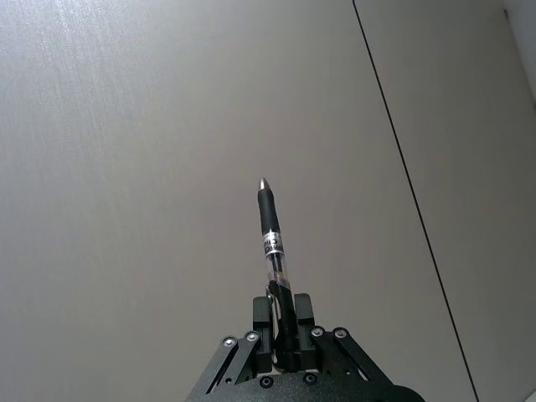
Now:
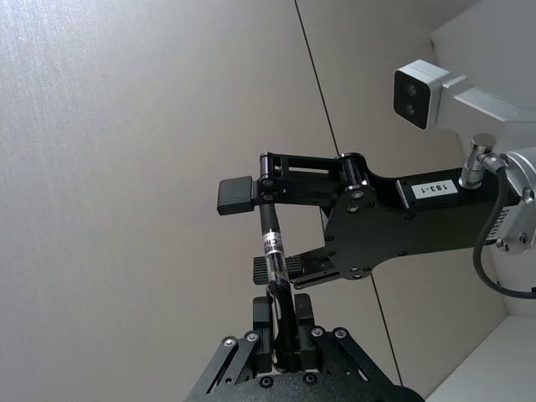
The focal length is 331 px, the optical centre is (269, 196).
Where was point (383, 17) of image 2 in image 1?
out of view
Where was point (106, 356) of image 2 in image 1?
[171, 369]
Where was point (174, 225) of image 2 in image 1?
[232, 235]
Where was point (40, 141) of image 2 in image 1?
[100, 158]
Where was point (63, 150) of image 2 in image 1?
[121, 164]
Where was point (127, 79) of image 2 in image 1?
[179, 87]
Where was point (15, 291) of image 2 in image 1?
[85, 306]
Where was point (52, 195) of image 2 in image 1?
[114, 210]
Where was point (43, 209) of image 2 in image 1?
[107, 225]
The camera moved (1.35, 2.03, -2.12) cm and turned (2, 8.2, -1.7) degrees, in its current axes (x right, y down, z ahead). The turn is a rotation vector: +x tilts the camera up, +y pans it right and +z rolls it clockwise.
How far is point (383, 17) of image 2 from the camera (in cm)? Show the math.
In image 1: out of view, so can't triangulate
Depth ≈ 70.7 cm
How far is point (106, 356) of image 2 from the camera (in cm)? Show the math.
In image 1: (171, 369)
Lens distortion: small
Corrected for the turn = (171, 369) rotated by (-2, -8.2, 1.7) degrees = (108, 391)
Parallax in y = 391 - 356 = 35 px
Pixels from centre = 391 - 196 = 195 px
Depth = (focal length * move down - pixels from centre * move ahead) / parallax = (331 * 2.03 - 195 * (-2.12)) / 35 = (671.93 - (-413.4)) / 35 = 1085.33 / 35 = 31.0 cm
